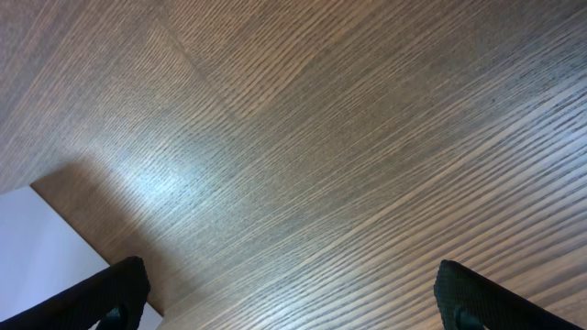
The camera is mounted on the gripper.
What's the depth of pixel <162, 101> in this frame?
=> Approximately 23.9 cm
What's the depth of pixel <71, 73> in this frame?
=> Approximately 24.6 cm
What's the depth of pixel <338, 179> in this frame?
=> Approximately 23.3 cm
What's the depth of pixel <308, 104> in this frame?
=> Approximately 22.0 cm
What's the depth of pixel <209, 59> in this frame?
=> Approximately 22.3 cm
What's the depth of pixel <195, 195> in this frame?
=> Approximately 25.9 cm
